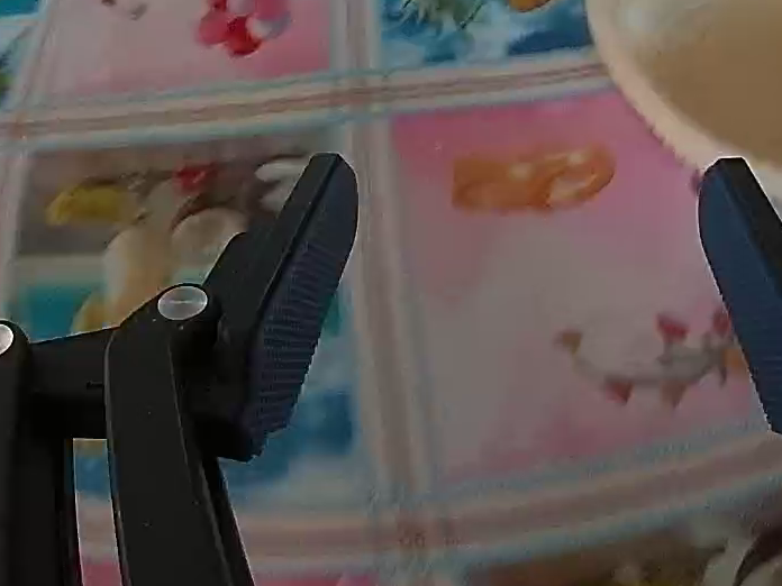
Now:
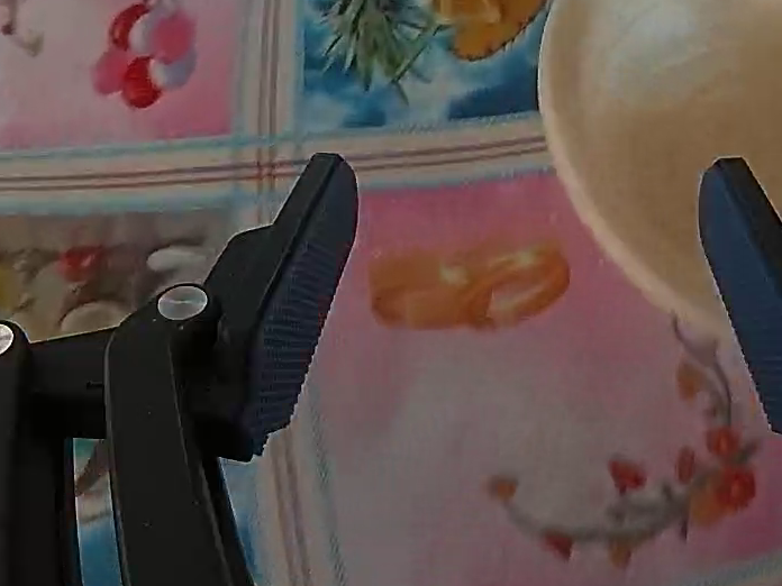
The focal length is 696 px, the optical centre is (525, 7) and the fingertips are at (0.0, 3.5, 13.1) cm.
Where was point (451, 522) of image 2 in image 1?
[526, 373]
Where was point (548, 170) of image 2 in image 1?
[591, 91]
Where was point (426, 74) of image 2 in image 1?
[487, 22]
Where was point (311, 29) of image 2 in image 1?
out of view
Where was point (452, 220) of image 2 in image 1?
[515, 130]
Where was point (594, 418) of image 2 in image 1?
[643, 281]
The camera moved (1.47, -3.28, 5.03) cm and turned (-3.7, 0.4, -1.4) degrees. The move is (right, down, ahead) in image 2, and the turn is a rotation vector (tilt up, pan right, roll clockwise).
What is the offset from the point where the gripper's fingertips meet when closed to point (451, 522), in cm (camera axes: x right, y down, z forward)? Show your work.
In image 1: (526, 373)
Lens distortion: too large to triangulate
Depth ≈ 13.4 cm
Right of the camera ≈ -1.8 cm
Down from the camera ≈ 12.5 cm
Offset = (right, down, depth) - fingertips = (-1.8, 12.5, 13.4) - (0.0, 3.5, 13.1) = (-1.8, 9.0, 0.3) cm
If I closed now, would that point be between the fingertips? no
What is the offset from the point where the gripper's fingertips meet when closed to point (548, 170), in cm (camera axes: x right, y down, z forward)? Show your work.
In image 1: (591, 91)
Lens distortion: small
Corrected for the turn = (591, 91) rotated by (3.7, -0.4, 1.4) degrees = (584, 47)
Shift in y = 47 - 170 = -123 px
Pixels from centre = 47 - 7 = 40 px
Depth = (focal length * move down - pixels from centre * move ahead) / shift = (696 * (-3.28) - 40 * 5.03) / (-123) = (-2282.88 - 201.2) / (-123) = -2484.08 / (-123) = 20.2 cm
Right of the camera = (x - centre x) * depth / focal length = (548 - 525) * 20.2 / 696 = 0.7 cm
Down from the camera = (y - centre y) * depth / focal length = (170 - 7) * 20.2 / 696 = 4.7 cm
Offset = (right, down, depth) - fingertips = (0.7, 4.7, 20.2) - (0.0, 3.5, 13.1) = (0.7, 1.2, 7.1) cm
If I closed now, would that point be between the fingertips? no
